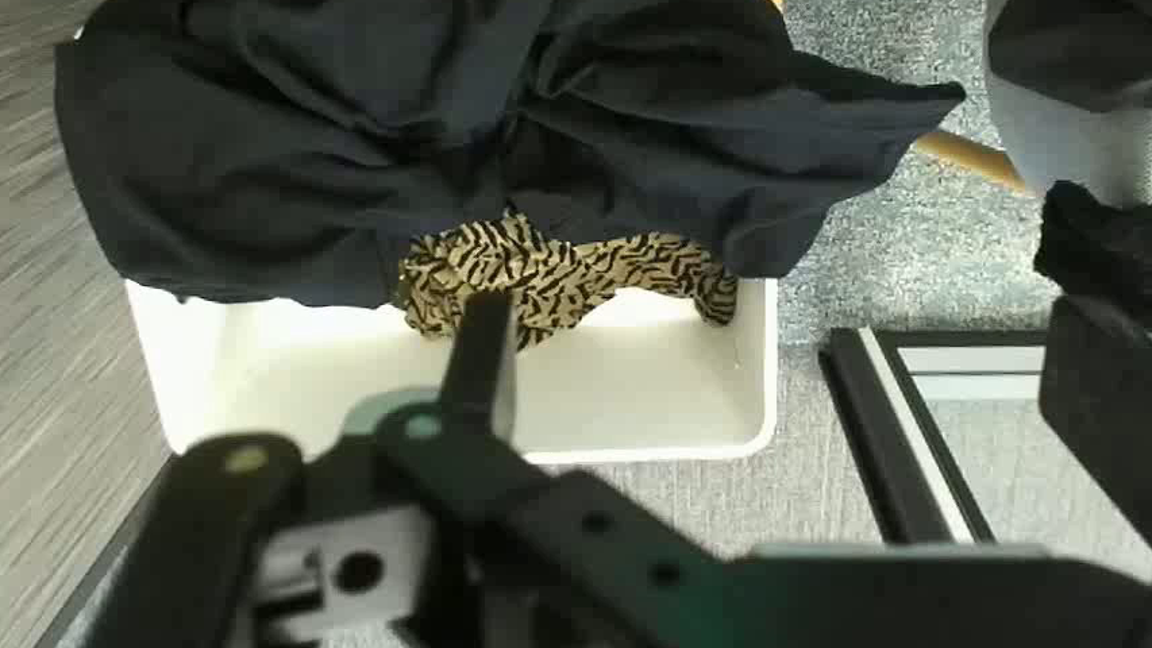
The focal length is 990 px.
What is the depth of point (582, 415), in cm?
64.9
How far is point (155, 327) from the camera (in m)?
0.602
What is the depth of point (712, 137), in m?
0.531
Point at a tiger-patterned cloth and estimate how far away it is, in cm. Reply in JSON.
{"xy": [499, 267], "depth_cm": 67.4}
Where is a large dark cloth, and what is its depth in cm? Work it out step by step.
Location: (485, 78)
Edges: (55, 113), (813, 55)
Size in the image = √((813 − 55)² + (113 − 55)²) = 760 px
Real size ≈ 36.8 cm
Distance from the camera = focal length × real size ÷ size in the image = 990 × 36.8 ÷ 760 = 47.9 cm
